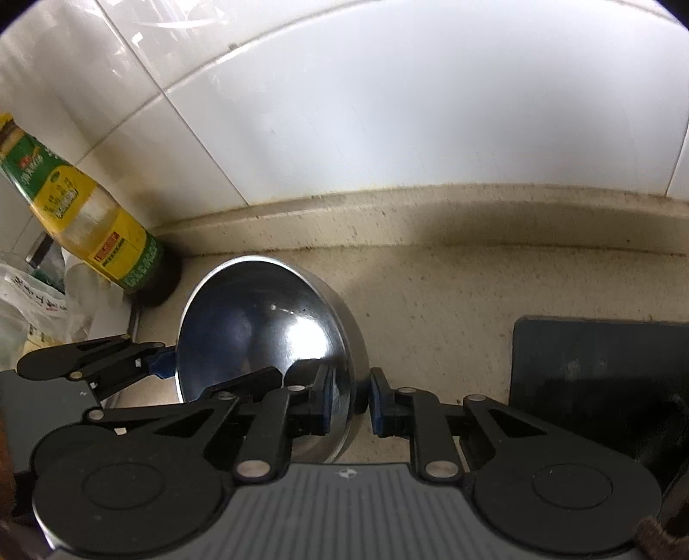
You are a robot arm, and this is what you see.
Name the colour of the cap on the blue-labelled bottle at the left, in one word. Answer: Yellow; the label is green and yellow, not blue.
Would you say the black mat @ (603, 366) or the point at (161, 211) is farther from the camera? Return JSON. Answer: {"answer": "point at (161, 211)"}
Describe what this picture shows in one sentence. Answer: A black gripper holds a shiny metal bowl by its rim over a beige speckled counter, with a bottle and a plastic bag to the left, a dark panel to the right and white tiles behind.
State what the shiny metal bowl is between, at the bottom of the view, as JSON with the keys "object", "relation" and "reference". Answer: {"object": "metal bowl", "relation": "between", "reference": "gripper jaws"}
which is deeper the point at (267, 289) or the point at (440, 337)
Return JSON. Answer: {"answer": "point at (440, 337)"}
Looking at this photo, is the point at (506, 53) or the point at (178, 144) farther from where the picture was taken? Return JSON. Answer: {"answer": "point at (178, 144)"}
Let me know the depth of the point at (204, 175). I need it in cm. Return JSON. Answer: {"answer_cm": 23}
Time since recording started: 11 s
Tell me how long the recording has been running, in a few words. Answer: 11 seconds
